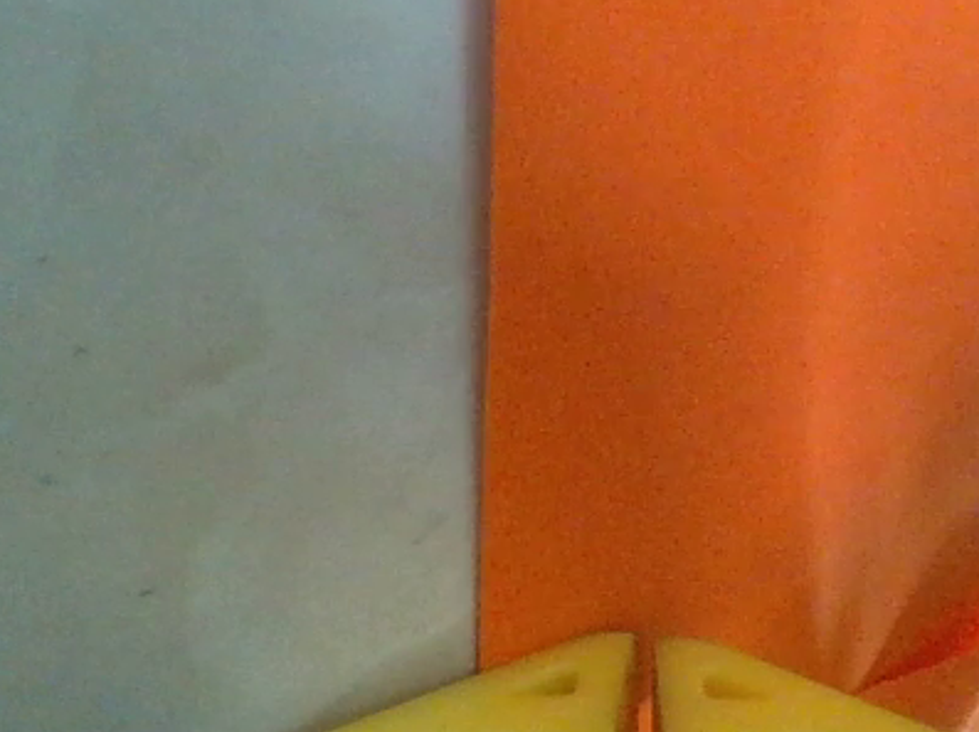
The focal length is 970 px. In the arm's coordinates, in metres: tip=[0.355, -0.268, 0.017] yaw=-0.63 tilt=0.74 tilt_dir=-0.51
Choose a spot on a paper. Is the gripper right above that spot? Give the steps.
Paper: pixel (797, 198)
Spot straight below the gripper: (631, 675)
Gap right in the image ≈ 0.018 m
Gap up in the image ≈ 0.045 m
Image right, in the arm's axes = (cos(yaw), sin(yaw)) = (cos(-0.63), sin(-0.63)) = (0.808, -0.589)
Image up, in the arm's axes = (-sin(yaw), cos(yaw)) = (0.589, 0.808)
Move = gap right × image right + gap up × image up = 0.018 × (0.808, -0.589) + 0.045 × (0.589, 0.808) = (0.041, 0.026) m
Target = tip + move = (0.355, -0.268) + (0.041, 0.026) = (0.396, -0.242) m
Distance to move = √(0.041² + 0.026²) = 0.049 m
Lined up (within 0.02 m)? 0.049 ≥ 0.02, so no
